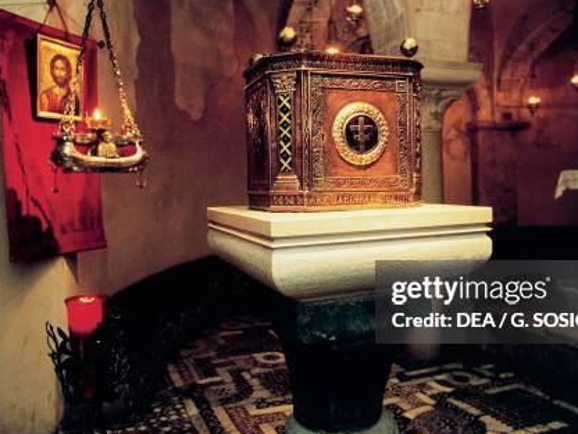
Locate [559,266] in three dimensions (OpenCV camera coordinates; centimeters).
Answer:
(364, 66, 607)

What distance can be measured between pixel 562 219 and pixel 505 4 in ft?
19.5

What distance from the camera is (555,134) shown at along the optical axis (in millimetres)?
12100

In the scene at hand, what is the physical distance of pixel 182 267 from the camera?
595 centimetres

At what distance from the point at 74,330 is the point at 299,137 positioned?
1925 mm

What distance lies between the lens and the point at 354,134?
5.39 ft

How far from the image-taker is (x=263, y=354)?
5.05m

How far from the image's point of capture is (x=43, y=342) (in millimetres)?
3329

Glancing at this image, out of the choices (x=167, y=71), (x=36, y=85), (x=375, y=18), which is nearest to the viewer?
(x=36, y=85)

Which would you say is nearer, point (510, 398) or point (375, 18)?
point (510, 398)

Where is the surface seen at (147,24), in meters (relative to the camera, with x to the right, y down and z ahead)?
(-1.63, -2.23, 5.24)

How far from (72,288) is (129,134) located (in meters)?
1.46

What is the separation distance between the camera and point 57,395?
3.40 m

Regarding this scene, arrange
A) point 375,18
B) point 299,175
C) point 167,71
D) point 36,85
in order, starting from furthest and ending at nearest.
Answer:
point 167,71 > point 375,18 > point 36,85 > point 299,175

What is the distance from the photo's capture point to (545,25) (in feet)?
32.8

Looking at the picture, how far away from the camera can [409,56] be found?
1823 millimetres

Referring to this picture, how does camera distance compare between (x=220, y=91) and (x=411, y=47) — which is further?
(x=220, y=91)

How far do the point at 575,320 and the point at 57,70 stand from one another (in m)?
4.94

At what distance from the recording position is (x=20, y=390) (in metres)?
3.28

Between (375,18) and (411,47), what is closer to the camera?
(411,47)

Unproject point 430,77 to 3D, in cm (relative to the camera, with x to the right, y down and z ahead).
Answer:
(130, -128, 411)

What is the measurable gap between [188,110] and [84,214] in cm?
295

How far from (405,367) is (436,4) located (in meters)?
3.48
